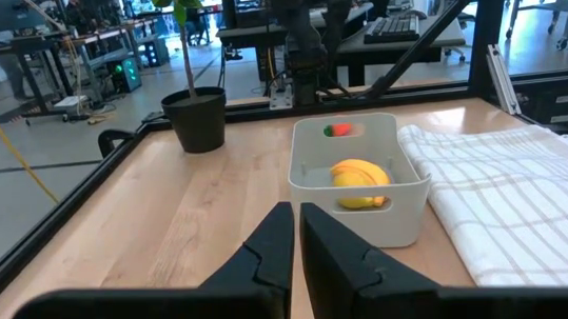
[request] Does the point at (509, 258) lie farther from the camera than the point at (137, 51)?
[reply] no
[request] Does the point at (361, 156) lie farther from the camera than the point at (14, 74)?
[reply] no
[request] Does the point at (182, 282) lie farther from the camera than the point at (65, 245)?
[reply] no
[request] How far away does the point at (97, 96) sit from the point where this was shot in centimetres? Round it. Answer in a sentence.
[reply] The camera is separated from the point at (97, 96) by 380 cm.
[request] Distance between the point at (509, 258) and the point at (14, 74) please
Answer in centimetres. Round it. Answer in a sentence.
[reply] The Euclidean distance from the point at (509, 258) to the point at (14, 74) measures 482 cm.
